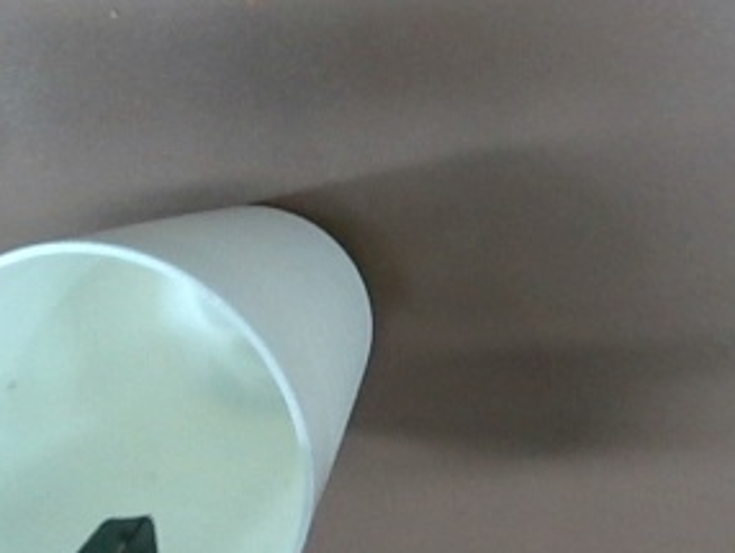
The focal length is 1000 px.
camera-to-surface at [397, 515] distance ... 26 cm
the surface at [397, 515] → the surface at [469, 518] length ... 2 cm
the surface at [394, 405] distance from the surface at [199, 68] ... 10 cm
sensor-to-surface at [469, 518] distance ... 26 cm
